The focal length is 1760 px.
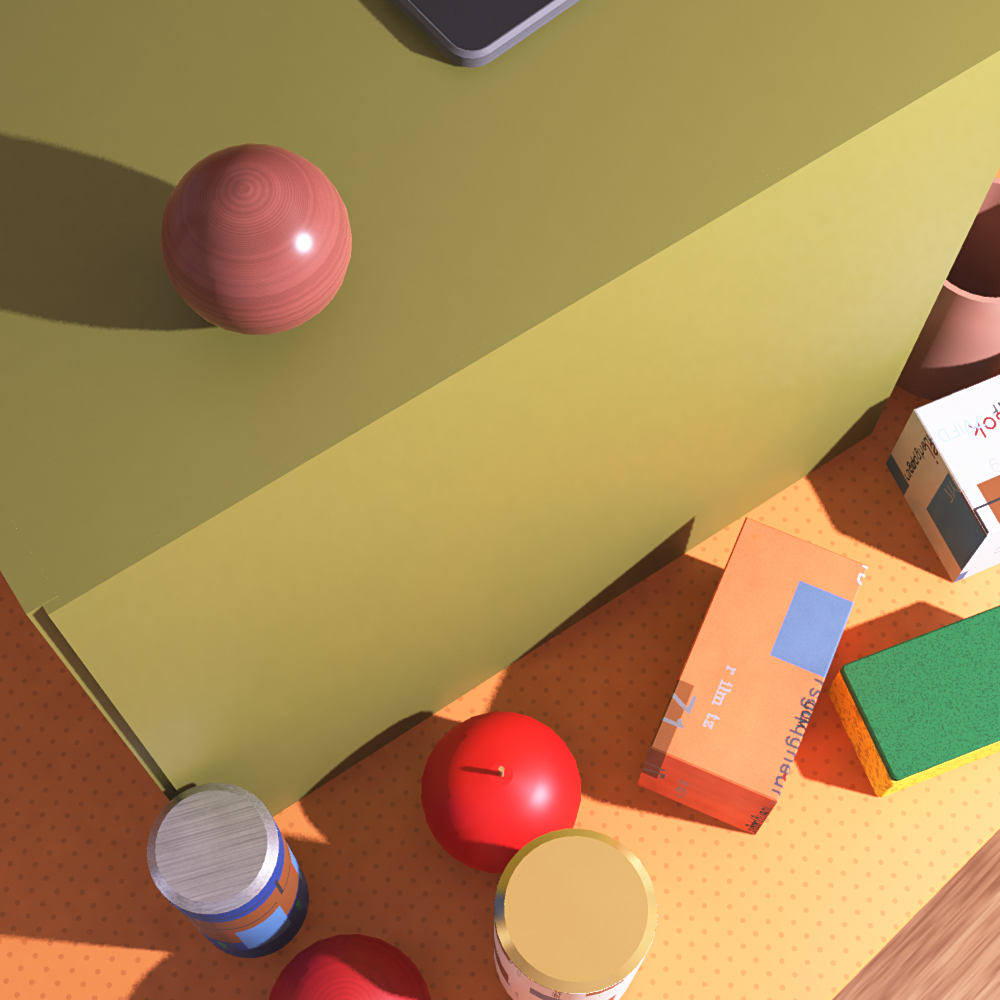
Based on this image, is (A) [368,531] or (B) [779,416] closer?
(A) [368,531]

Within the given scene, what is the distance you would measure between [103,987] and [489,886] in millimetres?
184

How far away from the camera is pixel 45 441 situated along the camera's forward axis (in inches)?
21.02

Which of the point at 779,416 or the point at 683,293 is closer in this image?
the point at 683,293

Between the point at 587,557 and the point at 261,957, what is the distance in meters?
0.241

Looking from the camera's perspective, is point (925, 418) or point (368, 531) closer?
point (368, 531)

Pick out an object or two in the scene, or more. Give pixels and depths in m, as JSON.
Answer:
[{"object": "ball", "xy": [256, 239], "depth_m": 0.500}]

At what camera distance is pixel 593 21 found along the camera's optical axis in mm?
593

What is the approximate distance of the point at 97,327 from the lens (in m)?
0.549

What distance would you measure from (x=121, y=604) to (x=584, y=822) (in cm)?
36.5

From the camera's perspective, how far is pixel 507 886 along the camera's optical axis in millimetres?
711

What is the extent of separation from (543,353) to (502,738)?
27.0 centimetres

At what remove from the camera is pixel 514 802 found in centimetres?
78.0

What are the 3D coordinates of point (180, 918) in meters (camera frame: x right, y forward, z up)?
(-0.150, 0.826, -0.196)

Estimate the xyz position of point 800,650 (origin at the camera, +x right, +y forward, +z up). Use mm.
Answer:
(137, 801, -68)

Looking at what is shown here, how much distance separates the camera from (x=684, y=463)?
2.513 feet

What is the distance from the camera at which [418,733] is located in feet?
2.823

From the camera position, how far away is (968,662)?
83.3cm
